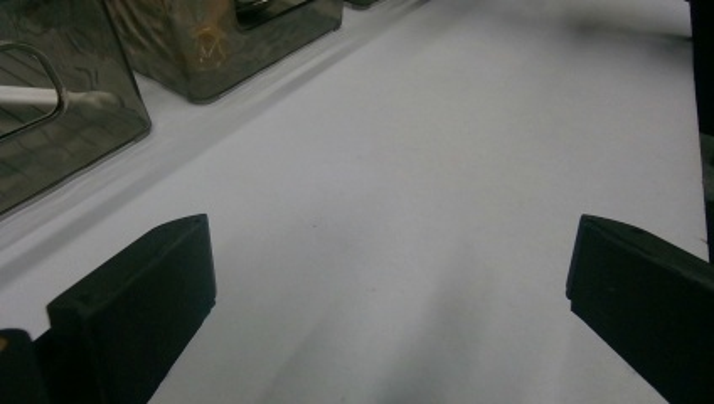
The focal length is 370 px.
For the log: distance between pixel (27, 170) and pixel (66, 177), in cm? Return JSON.

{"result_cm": 1.7}

Give me the range from the camera to pixel (66, 177). Give it in cm. Return JSON.

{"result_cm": 16.9}

Could you work out the distance between pixel (206, 367) and pixel (288, 54), in cm? Return JSON.

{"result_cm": 21.2}

Find the depth of pixel (206, 367). Give it in cm. Return JSON.

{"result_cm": 12.5}

For this photo, is pixel (27, 170) or pixel (288, 54) closer to the camera? Return JSON.

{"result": "pixel (27, 170)"}

In this picture, how far from the camera is pixel (692, 228), in cm? Return JSON.

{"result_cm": 19.3}

Distance of pixel (201, 248) from the lens, in cm? Return JSON.

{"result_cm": 7.9}

Depth estimate for pixel (312, 347), please. Give it in cm. Return JSON.

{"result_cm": 13.4}

